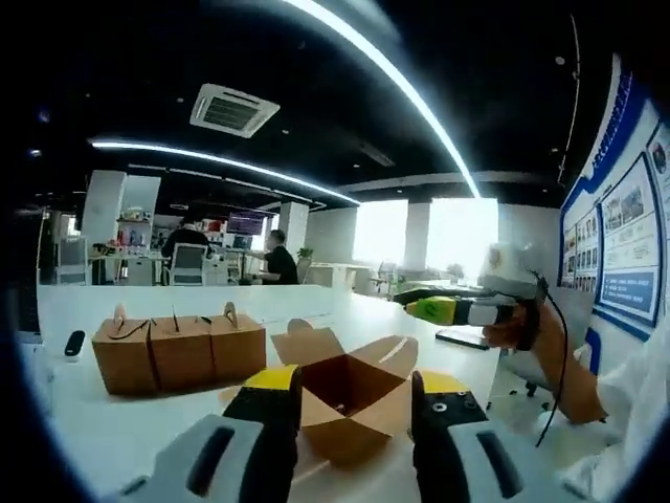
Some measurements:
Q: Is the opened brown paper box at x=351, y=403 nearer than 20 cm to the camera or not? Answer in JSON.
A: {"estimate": false}
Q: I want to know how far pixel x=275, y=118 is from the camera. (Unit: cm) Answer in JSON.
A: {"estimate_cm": 231}
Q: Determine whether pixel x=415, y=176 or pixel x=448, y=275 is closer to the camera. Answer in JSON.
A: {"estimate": "pixel x=448, y=275"}
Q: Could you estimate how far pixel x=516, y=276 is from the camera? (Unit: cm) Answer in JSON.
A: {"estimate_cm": 21}
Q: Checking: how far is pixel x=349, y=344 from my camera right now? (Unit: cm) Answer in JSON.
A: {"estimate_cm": 52}
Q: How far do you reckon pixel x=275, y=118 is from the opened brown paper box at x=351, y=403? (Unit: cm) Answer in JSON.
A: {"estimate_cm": 317}
